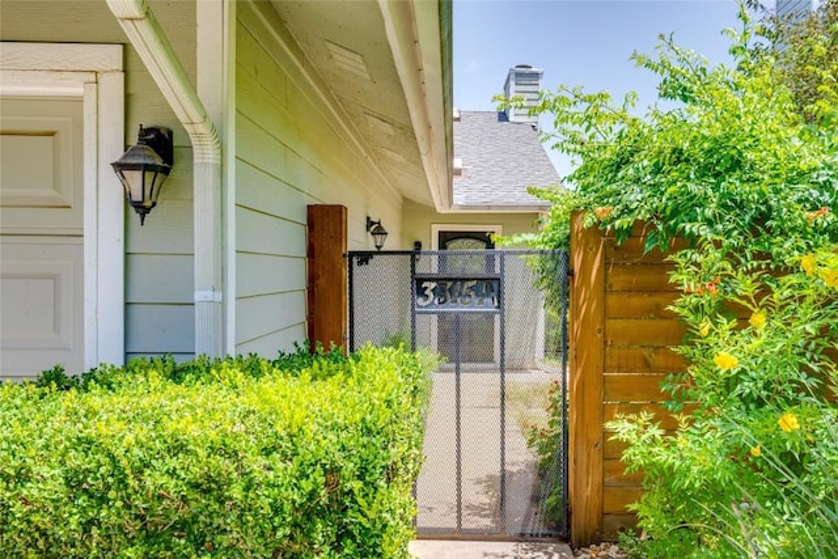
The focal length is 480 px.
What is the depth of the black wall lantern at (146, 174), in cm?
182.1
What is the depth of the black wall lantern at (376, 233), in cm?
534.0
